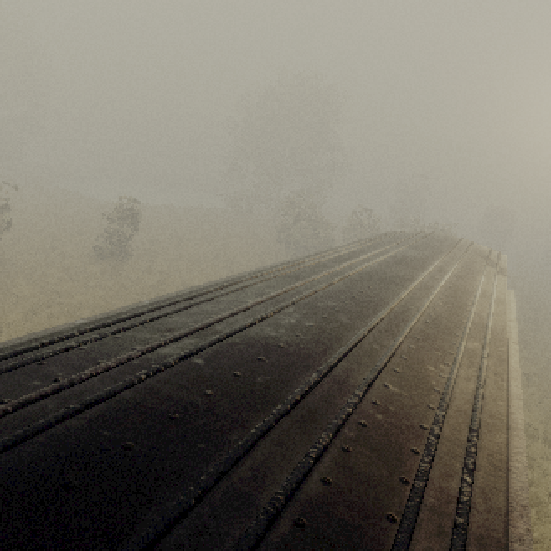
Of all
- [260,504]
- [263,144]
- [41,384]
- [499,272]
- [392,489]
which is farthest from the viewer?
[263,144]

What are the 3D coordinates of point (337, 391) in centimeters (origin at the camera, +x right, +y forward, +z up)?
(43, 357, -75)

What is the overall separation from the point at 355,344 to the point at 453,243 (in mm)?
9332

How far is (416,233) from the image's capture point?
1395 centimetres

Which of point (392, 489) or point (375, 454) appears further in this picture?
point (375, 454)

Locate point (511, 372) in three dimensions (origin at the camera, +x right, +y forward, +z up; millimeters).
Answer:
(2292, 4975, -941)

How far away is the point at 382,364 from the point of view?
411 cm

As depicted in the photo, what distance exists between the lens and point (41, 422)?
274 centimetres

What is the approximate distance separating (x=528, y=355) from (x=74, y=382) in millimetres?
23395

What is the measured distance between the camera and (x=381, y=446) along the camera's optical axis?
3058mm

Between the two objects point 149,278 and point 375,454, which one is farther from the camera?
point 149,278

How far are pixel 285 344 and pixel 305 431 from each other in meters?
1.21

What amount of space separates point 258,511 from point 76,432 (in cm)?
95

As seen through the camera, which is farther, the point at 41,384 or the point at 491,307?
the point at 491,307

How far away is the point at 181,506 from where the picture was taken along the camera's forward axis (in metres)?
2.24

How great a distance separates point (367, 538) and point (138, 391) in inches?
59.0

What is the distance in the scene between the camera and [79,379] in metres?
3.32

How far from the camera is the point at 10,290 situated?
22.2 m

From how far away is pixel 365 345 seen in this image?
448 cm

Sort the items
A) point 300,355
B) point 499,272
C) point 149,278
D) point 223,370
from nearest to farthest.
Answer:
point 223,370
point 300,355
point 499,272
point 149,278

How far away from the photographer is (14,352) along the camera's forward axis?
3.92 meters
